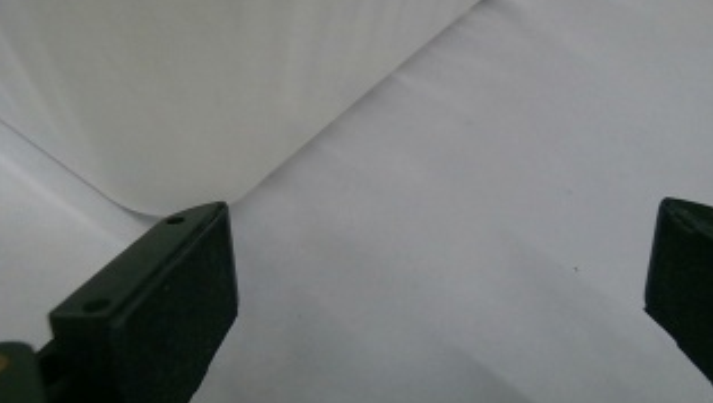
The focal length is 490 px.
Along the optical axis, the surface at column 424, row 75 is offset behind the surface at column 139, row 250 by 11.8cm.
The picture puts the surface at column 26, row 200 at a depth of 13.0cm.
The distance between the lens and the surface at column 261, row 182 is 14.6cm.
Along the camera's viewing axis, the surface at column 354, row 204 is 14.7cm out.
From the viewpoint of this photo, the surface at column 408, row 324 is 12.7cm away.
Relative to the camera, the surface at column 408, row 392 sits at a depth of 11.6cm.
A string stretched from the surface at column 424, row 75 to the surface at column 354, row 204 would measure 7.3cm.
